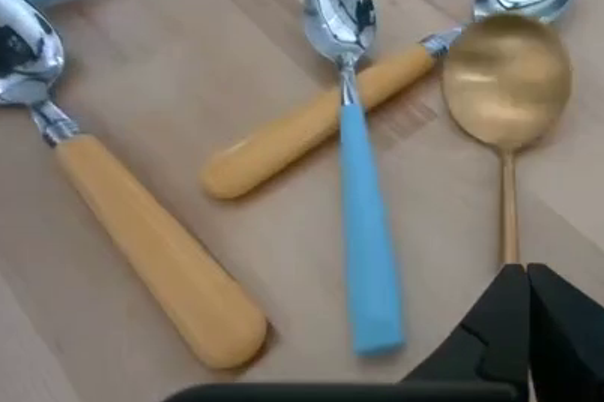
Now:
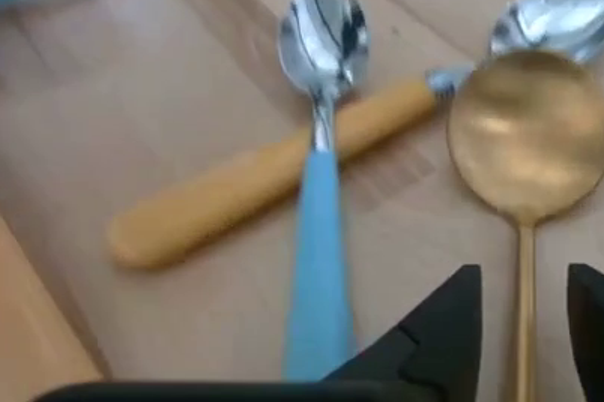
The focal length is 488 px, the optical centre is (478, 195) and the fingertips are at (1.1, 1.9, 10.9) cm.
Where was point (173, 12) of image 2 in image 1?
out of view
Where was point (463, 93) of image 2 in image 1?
[454, 54]
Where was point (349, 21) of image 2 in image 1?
[361, 1]
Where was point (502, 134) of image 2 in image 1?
[486, 85]
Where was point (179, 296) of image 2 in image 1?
[259, 219]
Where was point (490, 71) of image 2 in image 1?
[474, 34]
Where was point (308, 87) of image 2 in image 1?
[332, 56]
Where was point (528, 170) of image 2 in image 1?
[507, 113]
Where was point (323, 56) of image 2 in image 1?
[343, 30]
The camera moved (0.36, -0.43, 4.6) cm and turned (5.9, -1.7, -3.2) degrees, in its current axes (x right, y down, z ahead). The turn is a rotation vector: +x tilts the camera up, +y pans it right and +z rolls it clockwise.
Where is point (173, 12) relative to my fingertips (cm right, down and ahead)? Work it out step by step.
Match in image 1: out of view, so can't triangulate
Depth ≈ 18.1 cm
Right of the camera ≈ -11.5 cm
Down from the camera ≈ -6.9 cm
From the fingertips = (right, down, depth) - fingertips = (-11.5, -6.9, 18.1) - (1.1, 1.9, 10.9) = (-12.6, -8.8, 7.2) cm
If I closed now, would that point be between the fingertips? no
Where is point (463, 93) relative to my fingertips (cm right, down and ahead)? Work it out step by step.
Match in image 1: (454, 54)
Lens distortion: small
With the camera's turn undone = (454, 54) rotated by (-5.9, 1.7, 3.2) degrees = (475, 106)
Shift in y = 106 - 93 = 13 px
Pixels from centre = 106 - 195 = -89 px
Depth = (focal length × move down - pixels from centre × move ahead) / shift = (488 × (-0.43) - (-89) × 4.6) / 13 = (-209.84 - (-409.4)) / 13 = 199.56 / 13 = 15.4 cm
Right of the camera = (x - centre x) × depth / focal length = (463 - 478) × 15.4 / 488 = -0.5 cm
Down from the camera = (y - centre y) × depth / focal length = (93 - 195) × 15.4 / 488 = -3.2 cm
From the fingertips = (right, down, depth) - fingertips = (-0.5, -3.2, 15.4) - (1.1, 1.9, 10.9) = (-1.6, -5.1, 4.5) cm
If I closed now, would that point be between the fingertips? no
